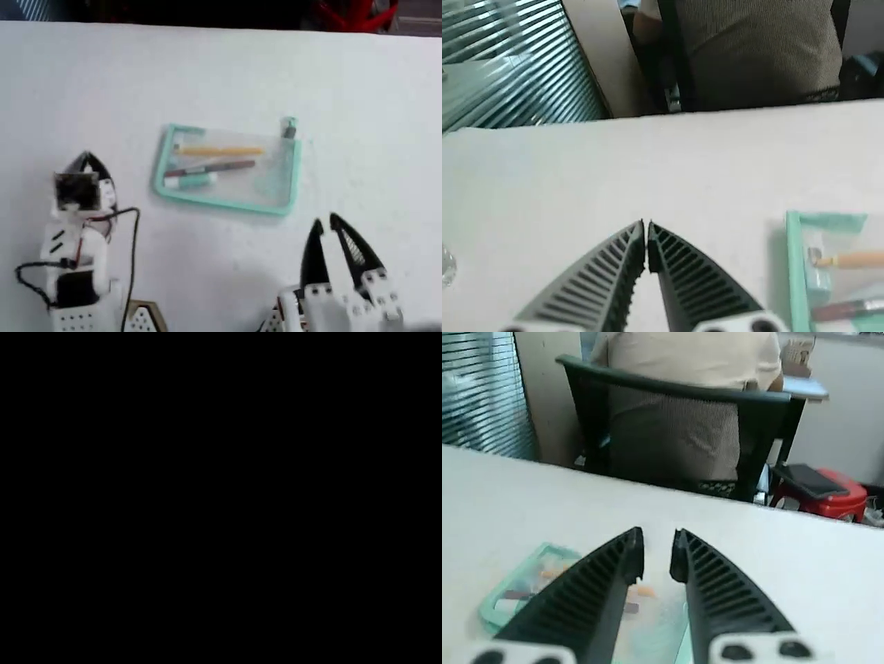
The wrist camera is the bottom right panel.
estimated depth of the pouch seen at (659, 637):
36.2 centimetres
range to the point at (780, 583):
45.0 centimetres
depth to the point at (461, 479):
61.4 centimetres
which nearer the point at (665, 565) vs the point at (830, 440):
the point at (665, 565)
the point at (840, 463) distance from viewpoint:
207.8 centimetres
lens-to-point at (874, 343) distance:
176.6 centimetres
